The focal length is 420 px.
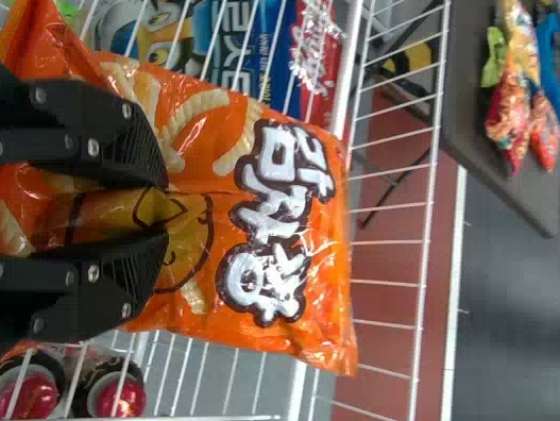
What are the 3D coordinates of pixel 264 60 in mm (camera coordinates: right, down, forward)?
(-13, -126, 350)

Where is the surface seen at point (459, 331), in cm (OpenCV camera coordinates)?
(101.2, 68.2, 229.5)

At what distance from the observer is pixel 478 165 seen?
0.93 meters

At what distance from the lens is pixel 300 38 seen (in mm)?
359

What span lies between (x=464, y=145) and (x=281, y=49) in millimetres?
670

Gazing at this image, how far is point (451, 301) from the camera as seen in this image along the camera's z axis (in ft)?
7.48

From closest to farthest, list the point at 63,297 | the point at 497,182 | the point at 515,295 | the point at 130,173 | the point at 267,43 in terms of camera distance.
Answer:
1. the point at 63,297
2. the point at 130,173
3. the point at 267,43
4. the point at 497,182
5. the point at 515,295

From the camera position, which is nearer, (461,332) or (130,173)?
(130,173)

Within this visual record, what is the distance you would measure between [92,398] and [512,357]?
298.5 centimetres

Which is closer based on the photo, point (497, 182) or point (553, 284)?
point (497, 182)

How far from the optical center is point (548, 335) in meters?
3.09

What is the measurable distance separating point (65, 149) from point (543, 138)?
4.257 ft

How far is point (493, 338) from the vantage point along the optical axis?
8.312ft

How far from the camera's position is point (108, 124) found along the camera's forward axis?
0.455 feet

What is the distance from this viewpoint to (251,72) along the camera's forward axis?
1.151ft

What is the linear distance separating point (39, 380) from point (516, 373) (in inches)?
122.41

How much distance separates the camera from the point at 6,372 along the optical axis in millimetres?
341
